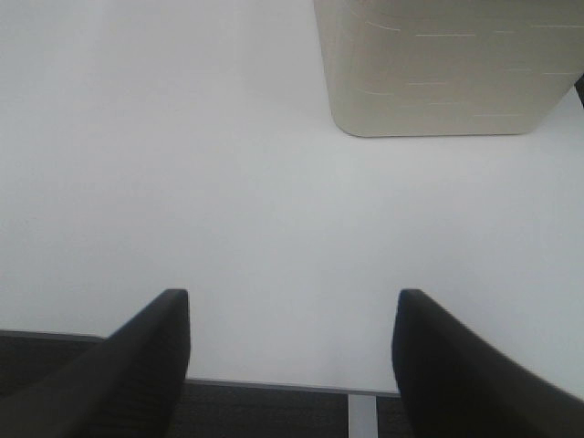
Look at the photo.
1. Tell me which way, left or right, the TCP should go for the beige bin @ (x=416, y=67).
right
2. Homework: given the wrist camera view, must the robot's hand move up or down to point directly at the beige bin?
up
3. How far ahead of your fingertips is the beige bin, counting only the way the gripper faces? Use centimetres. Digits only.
28.4
